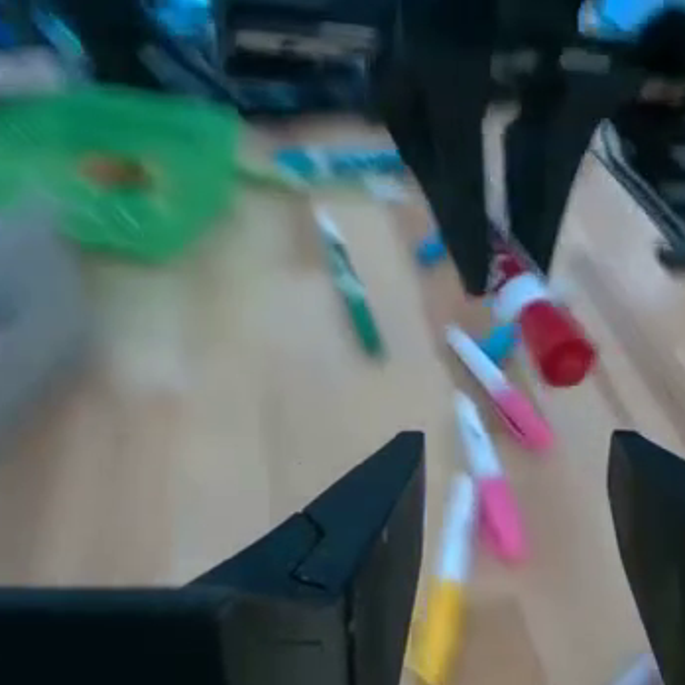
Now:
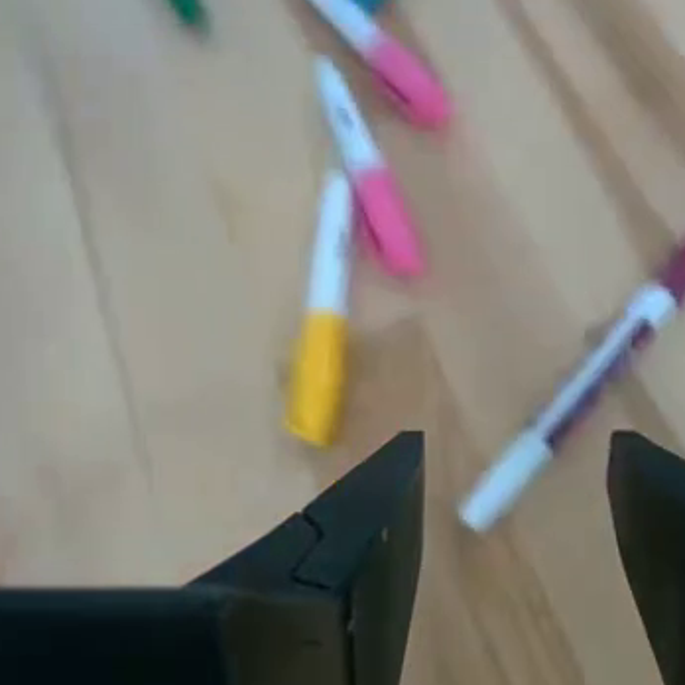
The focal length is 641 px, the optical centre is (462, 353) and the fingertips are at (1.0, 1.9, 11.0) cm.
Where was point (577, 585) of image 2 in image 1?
out of view
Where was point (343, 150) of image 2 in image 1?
[471, 460]
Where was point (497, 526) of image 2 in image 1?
out of view
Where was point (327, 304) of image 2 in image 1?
[451, 572]
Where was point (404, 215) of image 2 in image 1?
[515, 515]
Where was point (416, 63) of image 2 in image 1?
[530, 406]
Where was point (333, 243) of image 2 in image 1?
[459, 526]
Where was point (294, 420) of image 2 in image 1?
[417, 660]
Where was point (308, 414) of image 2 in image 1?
[429, 657]
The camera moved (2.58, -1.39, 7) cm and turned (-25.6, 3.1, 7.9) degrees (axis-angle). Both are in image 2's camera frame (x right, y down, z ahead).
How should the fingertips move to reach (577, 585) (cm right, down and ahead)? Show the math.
Same point in image 1: out of view, so can't triangulate
Depth ≈ 17.0 cm
Right of the camera = (x - centre x) · depth / focal length = (577 - 462) · 17.0 / 641 = 3.0 cm
Down from the camera = (y - centre y) · depth / focal length = (585 - 353) · 17.0 / 641 = 6.2 cm
Offset = (right, down, depth) - fingertips = (3.0, 6.2, 17.0) - (1.0, 1.9, 11.0) = (2.0, 4.3, 6.0) cm
Between the fingers? no
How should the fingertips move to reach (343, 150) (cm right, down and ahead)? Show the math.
Same point in image 1: (471, 460)
Lens distortion: small
Corrected for the turn = (471, 460) rotated by (25.6, -3.1, -7.9) degrees = (430, 169)
Parallax in x = 430 - 343 = 87 px
Pixels from centre = 430 - 462 = -32 px
Depth = (focal length · move right - pixels from centre · move ahead) / parallax = (641 · 2.58 - (-32) · 7) / 87 = (1653.78 - (-224)) / 87 = 1877.78 / 87 = 21.6 cm
Right of the camera = (x - centre x) · depth / focal length = (343 - 462) · 21.6 / 641 = -4.0 cm
Down from the camera = (y - centre y) · depth / focal length = (150 - 353) · 21.6 / 641 = -6.8 cm
Offset = (right, down, depth) - fingertips = (-4.0, -6.8, 21.6) - (1.0, 1.9, 11.0) = (-5.0, -8.7, 10.6) cm
Between the fingers? no
